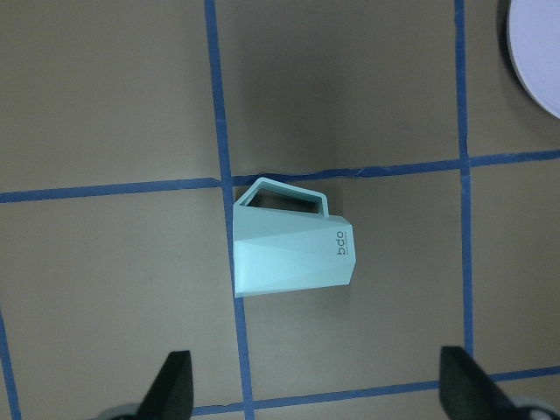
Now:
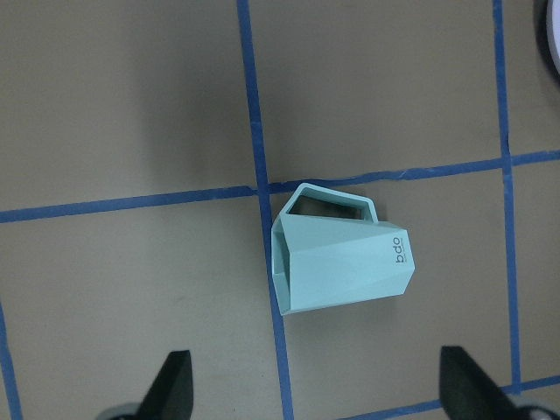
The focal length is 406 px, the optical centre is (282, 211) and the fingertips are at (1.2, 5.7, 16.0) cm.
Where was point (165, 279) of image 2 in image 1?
[137, 260]
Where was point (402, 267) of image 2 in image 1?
[343, 259]
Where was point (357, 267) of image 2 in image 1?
[300, 258]
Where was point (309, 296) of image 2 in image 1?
[254, 281]
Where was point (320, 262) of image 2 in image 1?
[265, 251]
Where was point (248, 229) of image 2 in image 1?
[212, 217]
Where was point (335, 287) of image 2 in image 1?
[279, 274]
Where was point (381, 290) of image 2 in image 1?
[324, 279]
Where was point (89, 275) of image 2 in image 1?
[70, 253]
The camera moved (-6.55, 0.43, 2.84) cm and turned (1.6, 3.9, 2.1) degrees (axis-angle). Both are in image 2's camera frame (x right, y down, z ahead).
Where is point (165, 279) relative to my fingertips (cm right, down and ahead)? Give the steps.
Match in image 1: (137, 260)
Lens distortion: small
With the camera's turn undone = (137, 260) rotated by (-1.6, -3.9, -2.1) degrees = (107, 279)
Shift in x = 107 - 165 = -58 px
Pixels from centre = 107 - 282 = -175 px
Depth = (focal length · move right - pixels from centre · move ahead) / shift = (406 · (-6.55) - (-175) · 2.84) / (-58) = (-2659.3 - (-497)) / (-58) = -2162.3 / (-58) = 37.3 cm
Right of the camera = (x - centre x) · depth / focal length = (165 - 282) · 37.3 / 406 = -10.7 cm
Down from the camera = (y - centre y) · depth / focal length = (279 - 211) · 37.3 / 406 = 6.2 cm
From the fingertips = (right, down, depth) - fingertips = (-10.7, 6.2, 37.3) - (1.2, 5.7, 16.0) = (-11.9, 0.5, 21.3) cm
Between the fingers? no
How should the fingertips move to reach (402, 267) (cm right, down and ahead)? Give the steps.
Match in image 1: (343, 259)
Lens distortion: small
With the camera's turn undone = (343, 259) rotated by (-1.6, -3.9, -2.1) degrees = (317, 268)
Shift in x = 317 - 402 = -85 px
Pixels from centre = 317 - 282 = 35 px
Depth = (focal length · move right - pixels from centre · move ahead) / shift = (406 · (-6.55) - 35 · 2.84) / (-85) = (-2659.3 - 99.4) / (-85) = -2758.7 / (-85) = 32.5 cm
Right of the camera = (x - centre x) · depth / focal length = (402 - 282) · 32.5 / 406 = 9.6 cm
Down from the camera = (y - centre y) · depth / focal length = (267 - 211) · 32.5 / 406 = 4.5 cm
From the fingertips = (right, down, depth) - fingertips = (9.6, 4.5, 32.5) - (1.2, 5.7, 16.0) = (8.4, -1.2, 16.5) cm
Between the fingers? no
